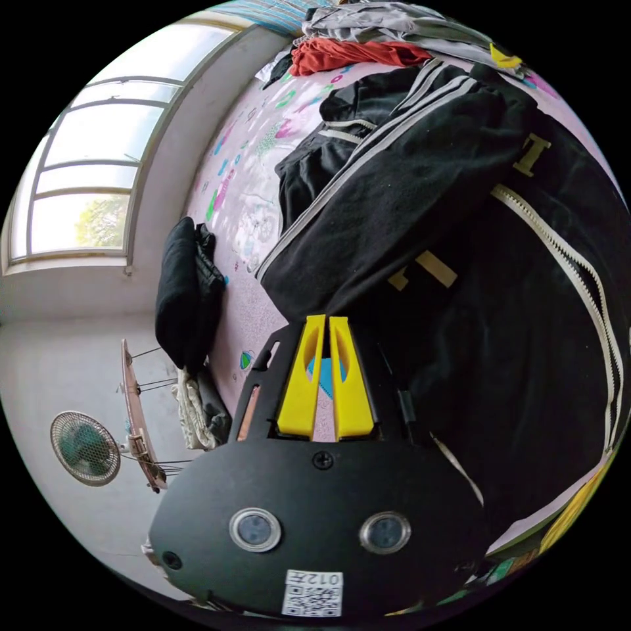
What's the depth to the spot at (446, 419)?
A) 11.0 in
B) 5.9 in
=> B) 5.9 in
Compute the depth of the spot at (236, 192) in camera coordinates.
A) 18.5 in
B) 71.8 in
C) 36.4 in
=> A) 18.5 in
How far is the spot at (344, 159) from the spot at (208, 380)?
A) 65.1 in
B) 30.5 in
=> B) 30.5 in
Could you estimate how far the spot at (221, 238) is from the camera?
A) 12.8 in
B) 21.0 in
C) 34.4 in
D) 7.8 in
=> B) 21.0 in
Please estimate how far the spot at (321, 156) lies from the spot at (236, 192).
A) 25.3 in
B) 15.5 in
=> B) 15.5 in
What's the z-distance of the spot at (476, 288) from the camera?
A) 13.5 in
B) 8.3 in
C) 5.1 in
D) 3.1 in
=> C) 5.1 in
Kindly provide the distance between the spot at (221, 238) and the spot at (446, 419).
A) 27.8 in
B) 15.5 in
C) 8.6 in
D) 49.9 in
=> A) 27.8 in
